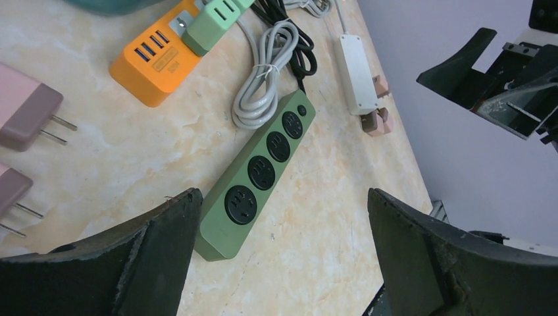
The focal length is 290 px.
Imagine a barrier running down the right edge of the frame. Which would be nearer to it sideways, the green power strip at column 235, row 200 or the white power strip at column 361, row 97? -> The white power strip
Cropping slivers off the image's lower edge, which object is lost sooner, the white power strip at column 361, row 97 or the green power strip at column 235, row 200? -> The green power strip
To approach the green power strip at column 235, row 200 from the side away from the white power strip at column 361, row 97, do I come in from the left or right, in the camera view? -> Left
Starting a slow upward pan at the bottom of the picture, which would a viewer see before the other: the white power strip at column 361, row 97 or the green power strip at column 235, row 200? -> The green power strip
